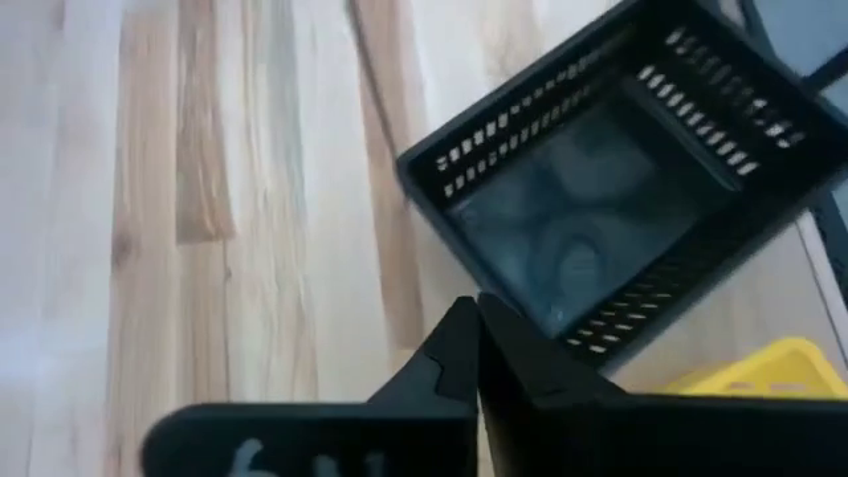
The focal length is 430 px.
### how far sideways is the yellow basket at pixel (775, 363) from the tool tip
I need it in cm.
13.3 cm to the right, approximately.

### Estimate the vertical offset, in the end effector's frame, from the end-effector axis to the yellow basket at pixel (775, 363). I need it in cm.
Shift 5.4 cm down.

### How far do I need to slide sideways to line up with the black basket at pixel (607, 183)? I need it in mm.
98 mm to the right, roughly.

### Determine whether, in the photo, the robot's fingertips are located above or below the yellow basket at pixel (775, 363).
The robot's fingertips appear above the yellow basket at pixel (775, 363) in the photo.

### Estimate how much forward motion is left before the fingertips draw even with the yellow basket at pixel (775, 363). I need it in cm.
5.2 cm from the fingertips.

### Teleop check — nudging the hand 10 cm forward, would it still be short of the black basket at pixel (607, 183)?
Yes

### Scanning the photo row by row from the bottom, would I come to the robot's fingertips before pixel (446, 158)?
Yes.

